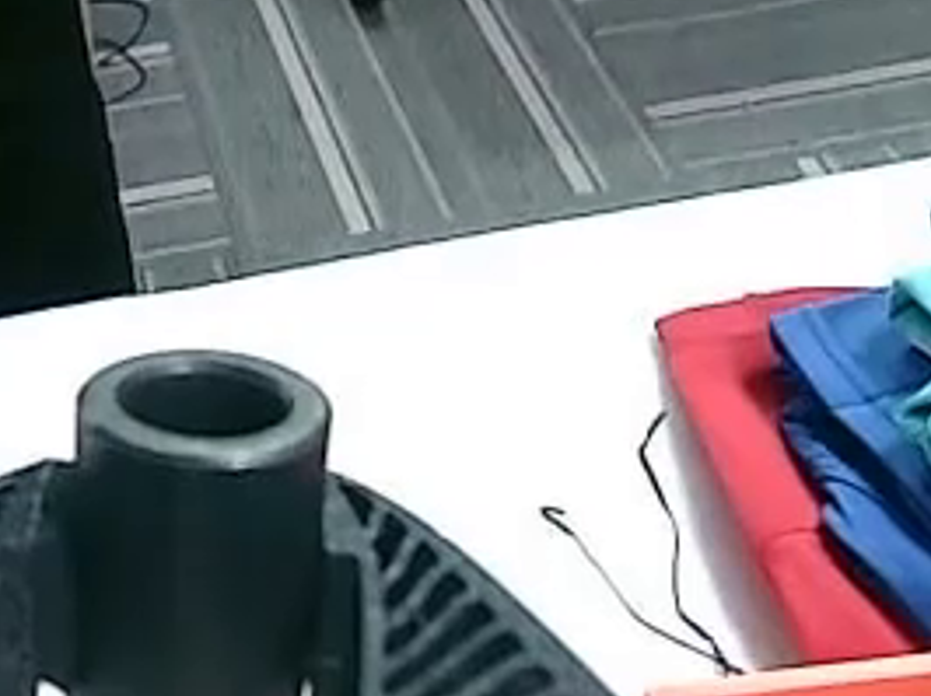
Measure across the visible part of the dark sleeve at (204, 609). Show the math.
Actual size ≈ 2.2 cm
Edges: (76, 601), (321, 617)
Size in pixels = √((321 - 76)² + (617 - 601)²) = 246 px
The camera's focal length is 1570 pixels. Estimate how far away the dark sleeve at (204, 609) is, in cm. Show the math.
Distance from the camera = focal length · actual size / size in pixels = 1570 · 2.2 / 246 = 14.0 cm
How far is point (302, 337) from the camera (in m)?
0.514
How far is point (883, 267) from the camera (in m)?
0.525
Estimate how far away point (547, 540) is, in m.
0.458
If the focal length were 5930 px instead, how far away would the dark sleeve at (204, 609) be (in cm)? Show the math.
Distance from the camera = focal length · actual size / size in pixels = 5930 · 2.2 / 246 = 53.0 cm
